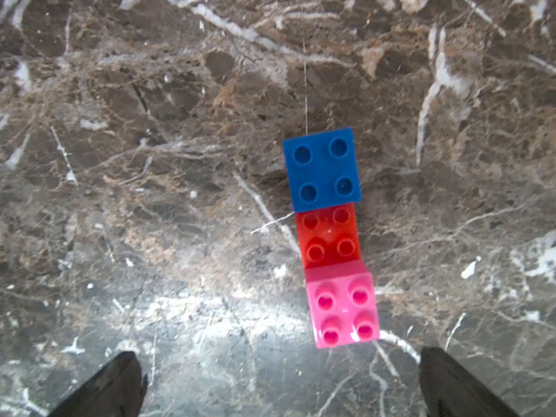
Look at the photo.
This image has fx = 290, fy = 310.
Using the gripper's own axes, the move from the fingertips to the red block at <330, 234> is 3cm right, 0cm up and 7cm forward.
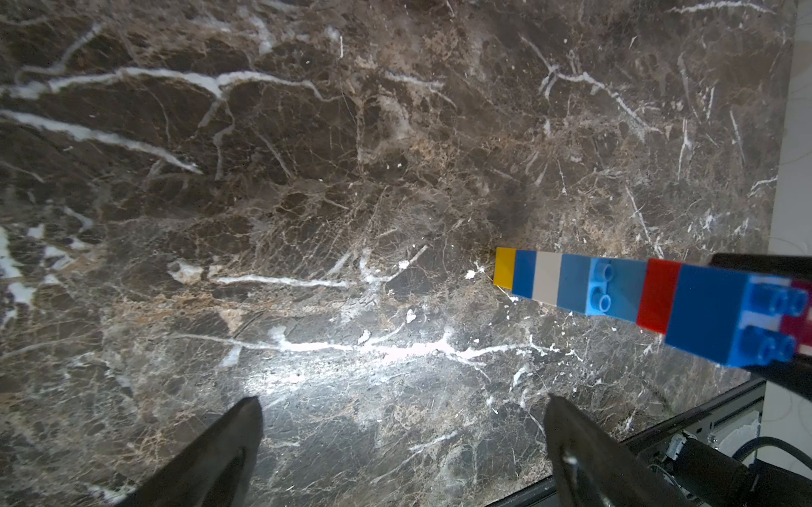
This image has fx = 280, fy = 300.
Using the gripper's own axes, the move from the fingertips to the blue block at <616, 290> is 12cm right, 0cm up and 7cm forward.
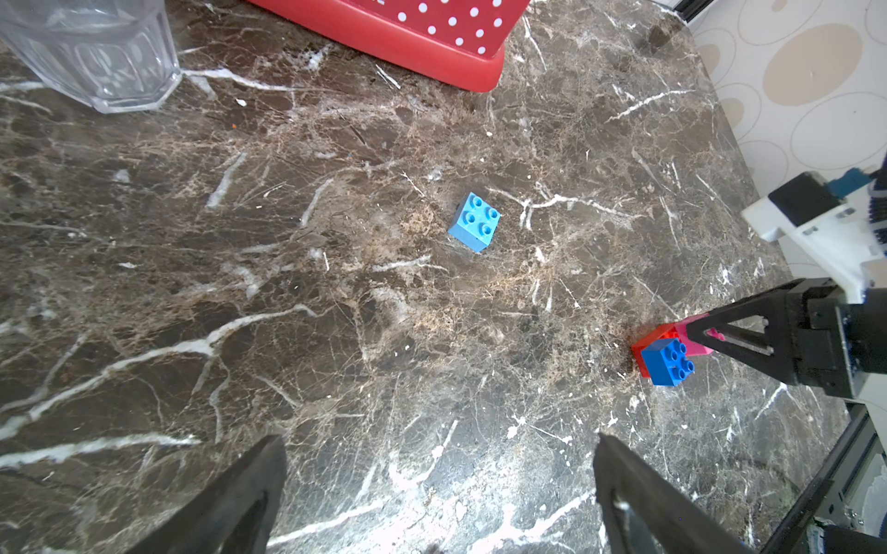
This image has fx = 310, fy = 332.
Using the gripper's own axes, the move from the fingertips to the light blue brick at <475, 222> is 3cm right, 1cm up and 18cm forward.
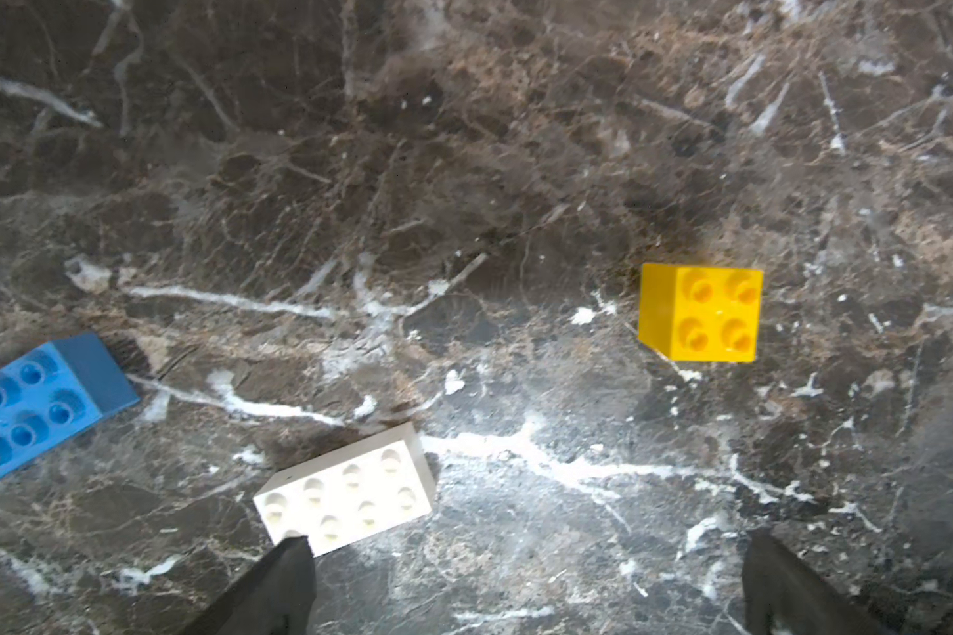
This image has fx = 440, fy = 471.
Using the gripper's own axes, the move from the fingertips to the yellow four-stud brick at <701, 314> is 6cm right, 2cm up and 8cm forward.
